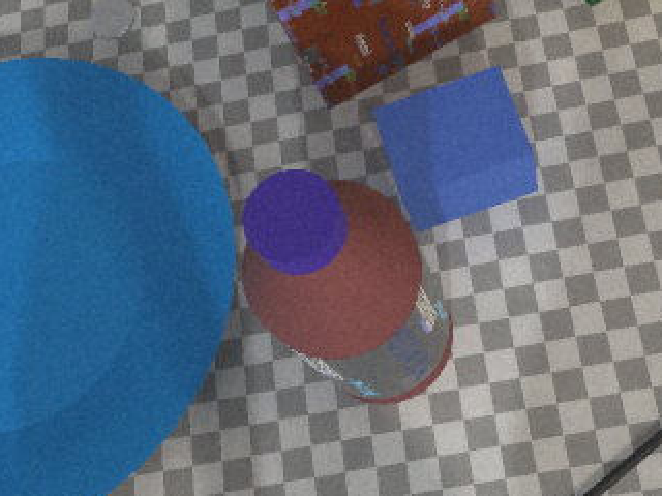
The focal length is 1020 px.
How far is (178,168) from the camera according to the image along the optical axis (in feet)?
1.60

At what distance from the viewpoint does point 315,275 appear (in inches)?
12.62

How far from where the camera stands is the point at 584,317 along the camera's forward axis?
0.44 meters

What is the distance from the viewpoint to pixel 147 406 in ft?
1.49

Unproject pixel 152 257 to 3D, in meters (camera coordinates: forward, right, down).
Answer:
(0.486, -0.083, 0.004)

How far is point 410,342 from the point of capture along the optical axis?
0.38 metres

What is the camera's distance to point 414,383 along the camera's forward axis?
1.386 ft

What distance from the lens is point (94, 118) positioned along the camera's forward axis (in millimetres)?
510

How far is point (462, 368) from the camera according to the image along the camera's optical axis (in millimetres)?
441

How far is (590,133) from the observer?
0.46 m
